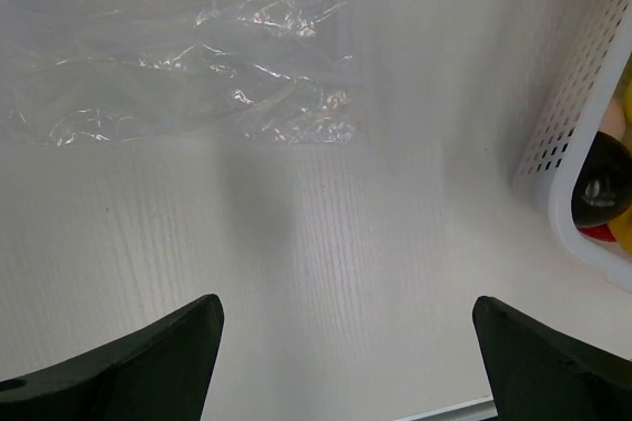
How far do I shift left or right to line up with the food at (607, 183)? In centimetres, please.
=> Roughly 16.5cm to the right.
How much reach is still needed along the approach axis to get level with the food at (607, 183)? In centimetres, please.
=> Looks like 13.5cm.
